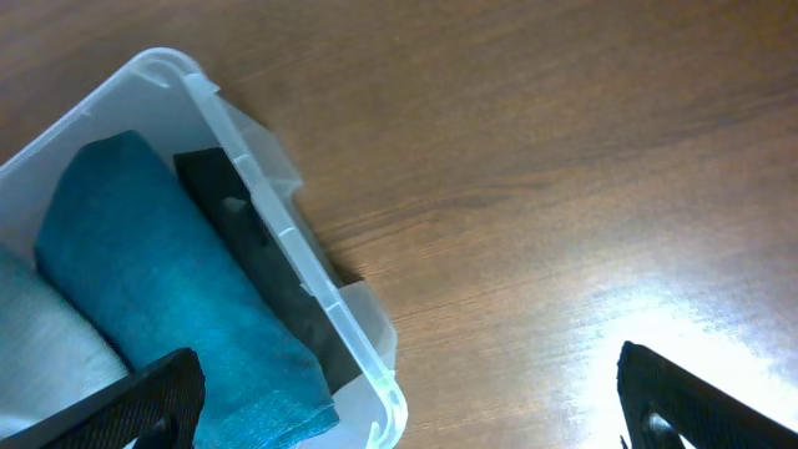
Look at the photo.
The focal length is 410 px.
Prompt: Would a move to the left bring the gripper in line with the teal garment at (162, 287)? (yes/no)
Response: Yes.

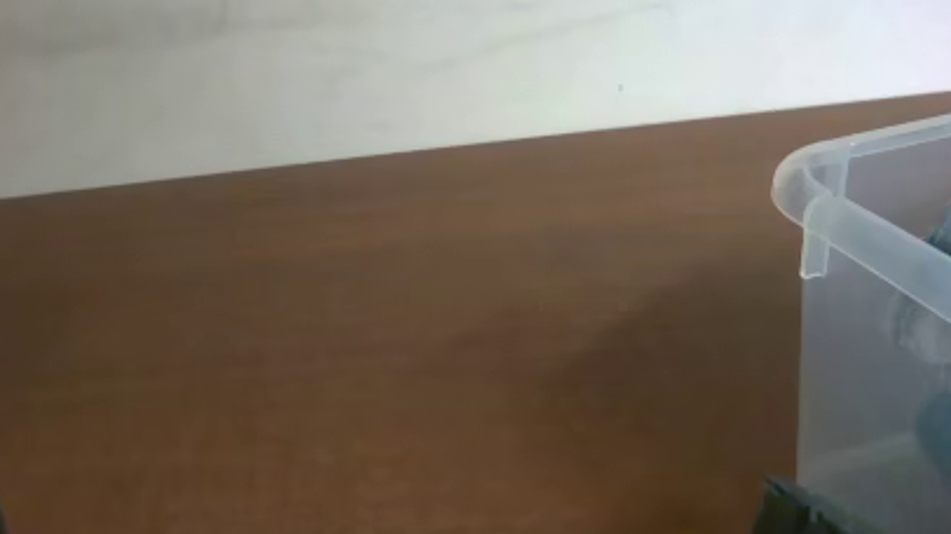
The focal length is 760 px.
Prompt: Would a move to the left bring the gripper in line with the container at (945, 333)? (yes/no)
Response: No.

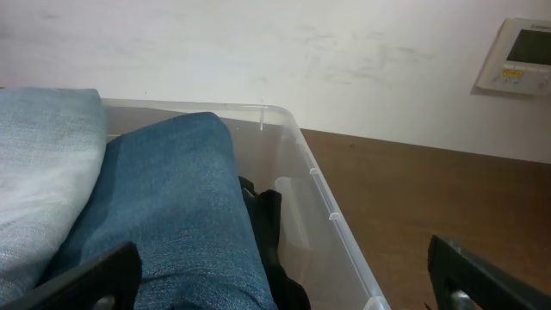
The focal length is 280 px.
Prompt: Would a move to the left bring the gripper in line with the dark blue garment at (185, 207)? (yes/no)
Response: Yes.

